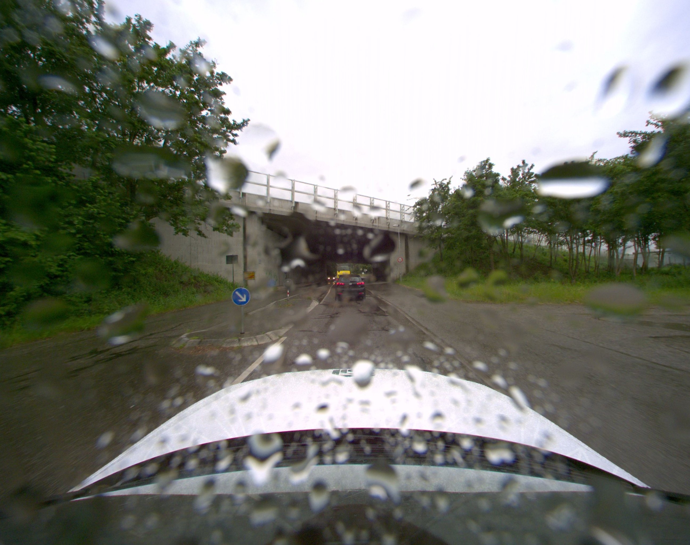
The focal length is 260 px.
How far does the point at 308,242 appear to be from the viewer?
42555 millimetres

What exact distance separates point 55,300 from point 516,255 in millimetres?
42458

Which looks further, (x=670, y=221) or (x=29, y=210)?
(x=670, y=221)

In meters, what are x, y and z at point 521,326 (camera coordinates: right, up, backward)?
(4.42, -1.40, -6.64)

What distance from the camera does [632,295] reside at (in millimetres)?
10750

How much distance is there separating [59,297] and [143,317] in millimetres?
2284

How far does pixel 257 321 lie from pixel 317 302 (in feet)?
23.4

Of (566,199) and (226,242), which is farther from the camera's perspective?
(226,242)

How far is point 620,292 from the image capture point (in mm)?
11151

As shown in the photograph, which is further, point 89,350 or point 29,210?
point 89,350

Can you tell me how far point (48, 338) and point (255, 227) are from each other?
775 inches

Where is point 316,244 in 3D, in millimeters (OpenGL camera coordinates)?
(-5847, 4584, -45620)

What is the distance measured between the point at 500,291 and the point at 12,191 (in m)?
18.6

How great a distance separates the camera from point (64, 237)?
8.04 m

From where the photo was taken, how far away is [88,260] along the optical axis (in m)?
8.80

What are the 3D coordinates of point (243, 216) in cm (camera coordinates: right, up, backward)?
(-1021, 515, -2480)

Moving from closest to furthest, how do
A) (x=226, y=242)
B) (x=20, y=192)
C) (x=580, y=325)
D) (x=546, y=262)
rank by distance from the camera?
(x=580, y=325) < (x=20, y=192) < (x=226, y=242) < (x=546, y=262)

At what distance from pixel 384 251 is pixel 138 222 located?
34.0m

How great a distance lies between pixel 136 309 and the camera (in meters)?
10.1

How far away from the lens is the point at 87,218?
8.73 meters

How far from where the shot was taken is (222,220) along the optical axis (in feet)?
51.4

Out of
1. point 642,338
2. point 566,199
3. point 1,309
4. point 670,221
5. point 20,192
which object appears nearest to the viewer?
point 642,338

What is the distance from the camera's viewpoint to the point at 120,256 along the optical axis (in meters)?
10.1
